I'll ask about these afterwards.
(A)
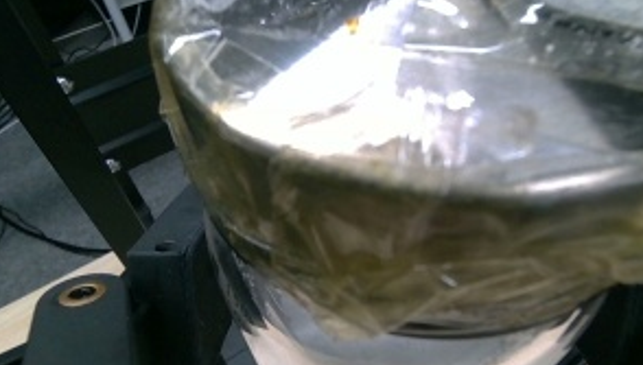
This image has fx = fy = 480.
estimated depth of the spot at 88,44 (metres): 2.10
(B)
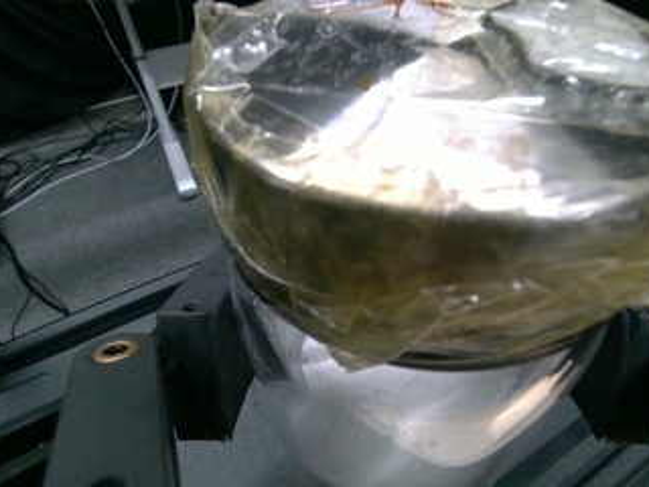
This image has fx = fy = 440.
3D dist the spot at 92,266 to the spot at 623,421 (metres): 1.63
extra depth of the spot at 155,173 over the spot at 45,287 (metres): 0.37
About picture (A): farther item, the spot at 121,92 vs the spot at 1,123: spot at 1,123
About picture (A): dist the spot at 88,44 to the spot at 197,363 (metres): 2.34
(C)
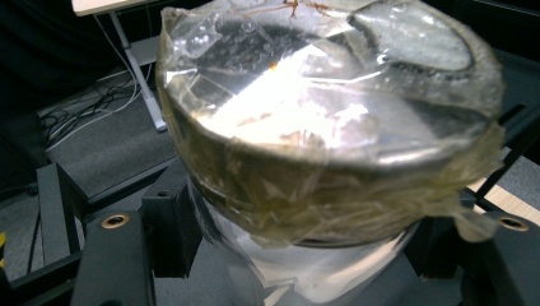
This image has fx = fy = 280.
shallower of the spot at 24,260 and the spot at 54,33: spot at 24,260
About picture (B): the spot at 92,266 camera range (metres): 1.49
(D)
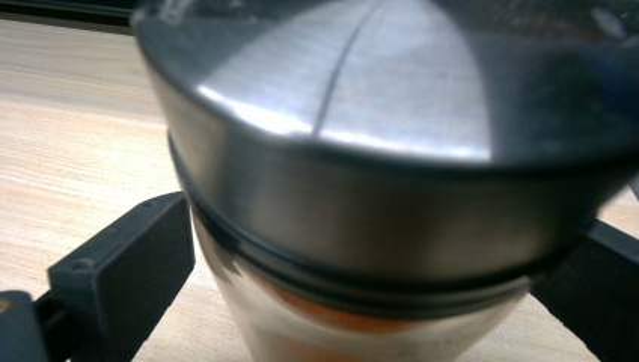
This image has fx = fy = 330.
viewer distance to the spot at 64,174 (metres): 0.24
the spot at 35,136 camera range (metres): 0.27
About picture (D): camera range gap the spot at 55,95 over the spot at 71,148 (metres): 0.04
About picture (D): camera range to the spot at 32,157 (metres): 0.25
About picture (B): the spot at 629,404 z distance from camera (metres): 0.07
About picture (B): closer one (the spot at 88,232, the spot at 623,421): spot at 623,421
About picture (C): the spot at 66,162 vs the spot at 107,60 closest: spot at 66,162
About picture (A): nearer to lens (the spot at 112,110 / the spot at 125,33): spot at 112,110
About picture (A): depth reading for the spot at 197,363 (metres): 0.08
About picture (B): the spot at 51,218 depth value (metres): 1.66
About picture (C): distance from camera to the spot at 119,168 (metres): 1.49
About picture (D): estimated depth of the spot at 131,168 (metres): 0.25
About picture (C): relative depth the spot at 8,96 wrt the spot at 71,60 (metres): -0.23
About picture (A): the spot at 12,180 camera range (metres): 1.58
